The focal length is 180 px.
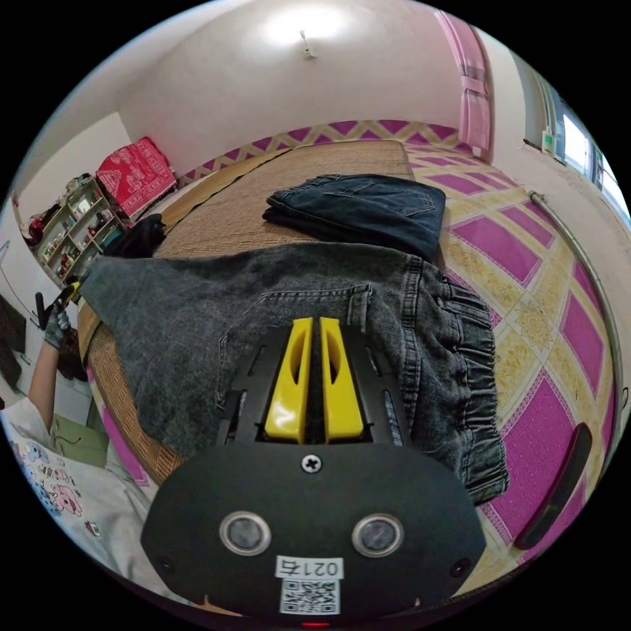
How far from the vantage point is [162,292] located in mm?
325

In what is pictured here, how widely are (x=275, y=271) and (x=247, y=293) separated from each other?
0.053m

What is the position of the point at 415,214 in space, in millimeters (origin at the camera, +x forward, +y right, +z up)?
(235, 153, 164)

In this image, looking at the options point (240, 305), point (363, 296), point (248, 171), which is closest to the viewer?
point (363, 296)

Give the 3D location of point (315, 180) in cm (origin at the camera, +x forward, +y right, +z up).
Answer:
(36.6, -0.2, 33.2)

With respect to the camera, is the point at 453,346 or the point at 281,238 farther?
the point at 281,238

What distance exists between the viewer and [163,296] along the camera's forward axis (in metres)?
0.312

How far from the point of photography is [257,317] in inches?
8.26

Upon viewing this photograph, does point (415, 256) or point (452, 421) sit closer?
point (452, 421)

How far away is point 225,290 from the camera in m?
0.264

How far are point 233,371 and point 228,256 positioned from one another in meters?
0.202

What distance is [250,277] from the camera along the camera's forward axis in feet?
0.827

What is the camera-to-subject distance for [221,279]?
278mm

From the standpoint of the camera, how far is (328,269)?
0.705 feet

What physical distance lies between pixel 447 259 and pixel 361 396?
0.873 feet

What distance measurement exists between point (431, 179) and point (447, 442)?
26.62 inches

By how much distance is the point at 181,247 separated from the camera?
44.6 centimetres

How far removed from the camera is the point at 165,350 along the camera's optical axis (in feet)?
0.748

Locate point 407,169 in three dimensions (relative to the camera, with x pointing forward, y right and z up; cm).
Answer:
(48.3, 32.5, 53.9)

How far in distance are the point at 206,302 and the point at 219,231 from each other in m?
0.281

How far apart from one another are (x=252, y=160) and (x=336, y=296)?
175.7 cm

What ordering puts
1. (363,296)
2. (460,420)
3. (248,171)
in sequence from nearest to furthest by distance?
(460,420)
(363,296)
(248,171)
